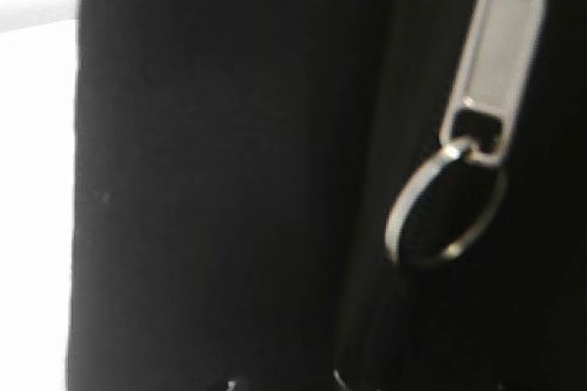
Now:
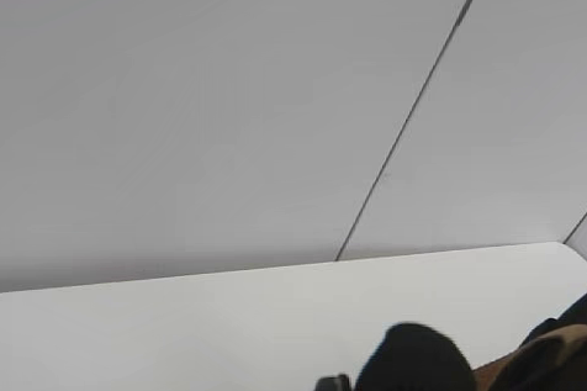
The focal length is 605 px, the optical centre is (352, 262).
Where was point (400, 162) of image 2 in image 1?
out of view
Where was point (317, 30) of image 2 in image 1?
out of view
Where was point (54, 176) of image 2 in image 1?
out of view
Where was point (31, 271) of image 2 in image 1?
out of view
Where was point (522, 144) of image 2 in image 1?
out of view
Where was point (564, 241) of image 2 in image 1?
out of view
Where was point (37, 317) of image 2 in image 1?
out of view
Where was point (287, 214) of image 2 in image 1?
out of view
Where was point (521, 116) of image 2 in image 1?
out of view
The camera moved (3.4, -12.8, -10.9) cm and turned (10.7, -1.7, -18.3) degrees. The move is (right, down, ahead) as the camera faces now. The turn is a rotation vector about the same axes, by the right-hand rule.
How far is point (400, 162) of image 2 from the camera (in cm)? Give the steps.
In image 1: out of view, so can't triangulate
Depth by eye ≈ 55.9 cm
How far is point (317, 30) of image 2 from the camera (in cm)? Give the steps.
In image 1: out of view, so can't triangulate
Depth by eye ≈ 41.1 cm
